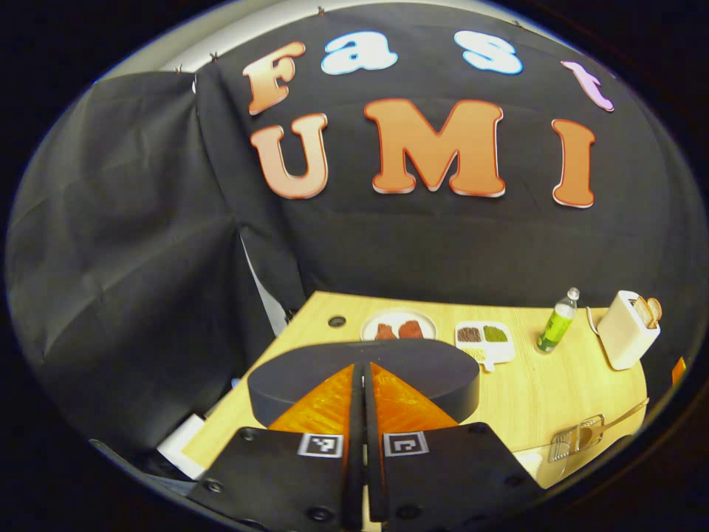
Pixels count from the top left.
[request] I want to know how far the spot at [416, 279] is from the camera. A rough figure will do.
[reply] Looks like 0.73 m.
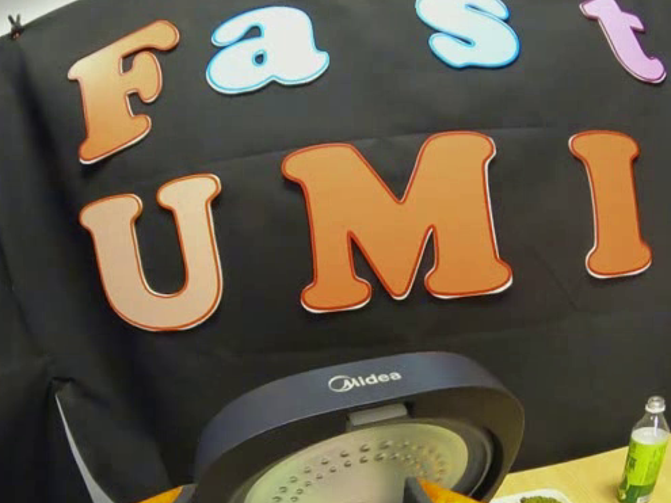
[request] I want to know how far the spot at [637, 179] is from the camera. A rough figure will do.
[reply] Looks like 0.72 m.
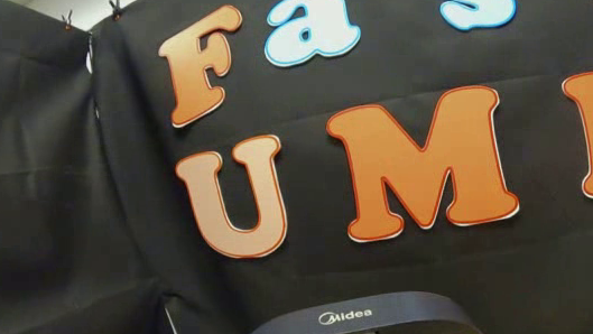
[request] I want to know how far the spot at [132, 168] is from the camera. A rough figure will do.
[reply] Looks like 1.03 m.
